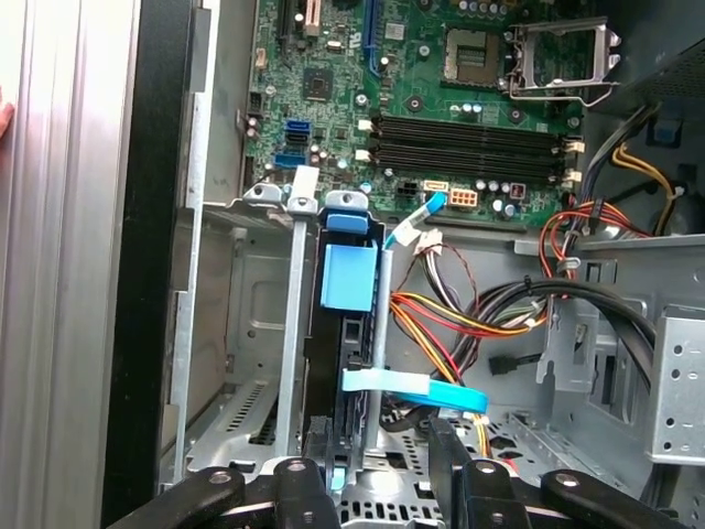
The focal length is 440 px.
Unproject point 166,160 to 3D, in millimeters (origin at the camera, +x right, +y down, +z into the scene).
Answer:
(-68, -41, 160)

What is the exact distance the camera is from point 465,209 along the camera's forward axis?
321 mm

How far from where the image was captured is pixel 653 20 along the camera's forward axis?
0.866ft

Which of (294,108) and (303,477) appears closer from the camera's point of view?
(303,477)

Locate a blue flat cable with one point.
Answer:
(430,388)

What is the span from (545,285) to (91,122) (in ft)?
1.150

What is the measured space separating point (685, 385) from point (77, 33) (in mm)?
442

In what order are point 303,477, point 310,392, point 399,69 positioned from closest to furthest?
1. point 303,477
2. point 310,392
3. point 399,69

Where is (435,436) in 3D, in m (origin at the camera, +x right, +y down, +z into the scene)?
(0.027, 0.054, 0.141)

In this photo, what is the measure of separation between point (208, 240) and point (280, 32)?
0.533 ft

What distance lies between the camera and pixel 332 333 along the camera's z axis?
0.601 feet

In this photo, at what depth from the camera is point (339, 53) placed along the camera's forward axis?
0.316m

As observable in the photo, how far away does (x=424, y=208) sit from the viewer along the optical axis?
0.269m

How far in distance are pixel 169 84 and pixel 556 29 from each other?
279 millimetres

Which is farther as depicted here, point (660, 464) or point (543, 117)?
point (543, 117)

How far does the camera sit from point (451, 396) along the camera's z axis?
17.3cm

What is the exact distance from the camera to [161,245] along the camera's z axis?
16.0cm

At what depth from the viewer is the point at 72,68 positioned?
0.329 meters
